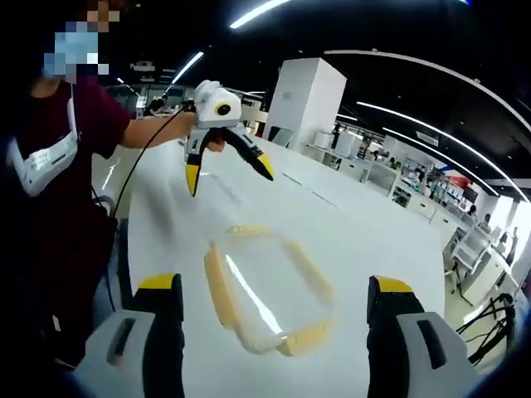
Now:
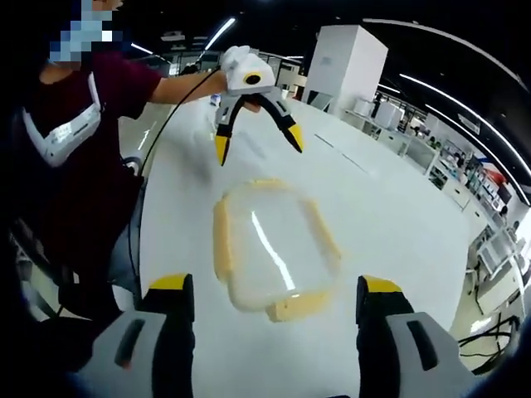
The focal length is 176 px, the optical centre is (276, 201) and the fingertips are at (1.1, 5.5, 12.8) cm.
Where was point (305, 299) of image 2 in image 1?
[310, 332]
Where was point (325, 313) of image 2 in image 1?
[330, 340]
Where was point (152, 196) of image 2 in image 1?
[135, 243]
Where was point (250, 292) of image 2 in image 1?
[258, 333]
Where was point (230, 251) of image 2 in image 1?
[230, 298]
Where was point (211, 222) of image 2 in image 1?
[204, 271]
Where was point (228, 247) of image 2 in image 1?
[228, 296]
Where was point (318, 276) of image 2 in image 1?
[315, 312]
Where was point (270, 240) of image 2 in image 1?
[264, 286]
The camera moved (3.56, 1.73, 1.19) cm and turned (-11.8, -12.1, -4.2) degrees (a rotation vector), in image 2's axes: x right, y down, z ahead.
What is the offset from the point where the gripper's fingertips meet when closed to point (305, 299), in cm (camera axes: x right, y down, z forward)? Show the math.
Same point in image 1: (310, 332)
Lens distortion: significant, but it mostly cancels in the depth
Corrected for the turn = (310, 332) rotated by (11.8, 12.1, 4.2) degrees = (336, 291)
Disparity in x = 336 - 305 = 31 px
Pixels from centre = 336 - 276 = 60 px
Depth = (focal length × move right - pixels from centre × move ahead) / disparity = (176 × 3.56 - 60 × 1.19) / 31 = (626.56 - 71.4) / 31 = 555.16 / 31 = 17.9 cm
Right of the camera ≈ 3.4 cm
Down from the camera ≈ 11.4 cm
Offset = (right, down, depth) - fingertips = (3.4, 11.4, 17.9) - (1.1, 5.5, 12.8) = (2.3, 5.9, 5.1) cm
Between the fingers? no
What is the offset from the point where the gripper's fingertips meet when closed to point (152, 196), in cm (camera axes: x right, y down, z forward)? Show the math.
Same point in image 1: (135, 243)
Lens distortion: too large to triangulate
Estimated depth ≈ 24.7 cm
Right of the camera ≈ -21.3 cm
Down from the camera ≈ -0.9 cm
Offset = (right, down, depth) - fingertips = (-21.3, -0.9, 24.7) - (1.1, 5.5, 12.8) = (-22.4, -6.4, 11.9) cm
Between the fingers? no
